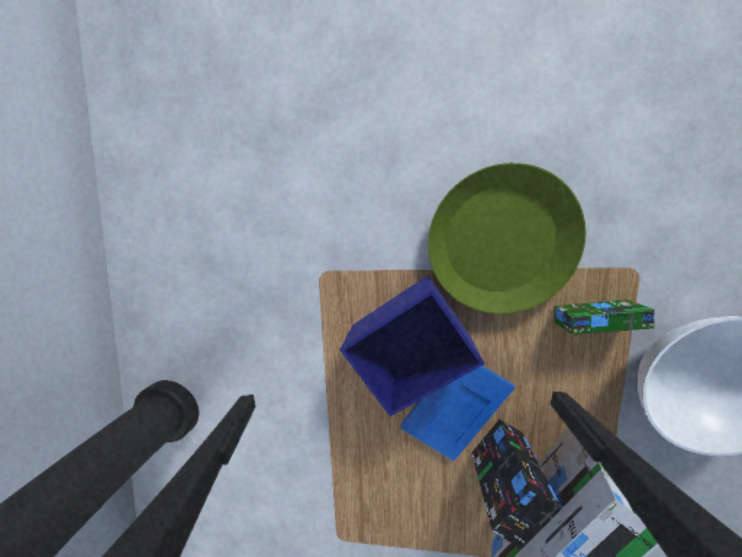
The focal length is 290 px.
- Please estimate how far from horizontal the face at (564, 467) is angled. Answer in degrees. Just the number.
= 69
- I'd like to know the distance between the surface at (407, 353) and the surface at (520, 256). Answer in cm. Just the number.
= 17.5
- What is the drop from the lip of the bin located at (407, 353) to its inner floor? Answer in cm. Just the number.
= 7.0
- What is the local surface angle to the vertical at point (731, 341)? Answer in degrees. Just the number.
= 50
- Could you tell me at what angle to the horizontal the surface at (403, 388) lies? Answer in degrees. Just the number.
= 90
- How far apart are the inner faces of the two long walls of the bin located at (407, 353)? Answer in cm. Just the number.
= 8.3
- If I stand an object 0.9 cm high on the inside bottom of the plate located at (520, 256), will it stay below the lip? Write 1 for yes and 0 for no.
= 1
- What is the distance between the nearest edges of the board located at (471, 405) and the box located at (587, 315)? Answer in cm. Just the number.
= 9.0
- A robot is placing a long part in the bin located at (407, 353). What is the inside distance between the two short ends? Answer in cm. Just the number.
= 10.7
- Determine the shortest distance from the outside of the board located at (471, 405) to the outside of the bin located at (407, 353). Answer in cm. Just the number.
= 0.6
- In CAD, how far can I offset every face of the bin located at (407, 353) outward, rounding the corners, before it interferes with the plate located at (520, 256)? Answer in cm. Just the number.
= 0.7
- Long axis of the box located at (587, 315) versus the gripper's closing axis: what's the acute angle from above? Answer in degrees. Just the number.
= 7
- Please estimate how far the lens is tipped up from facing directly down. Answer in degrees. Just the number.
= 14
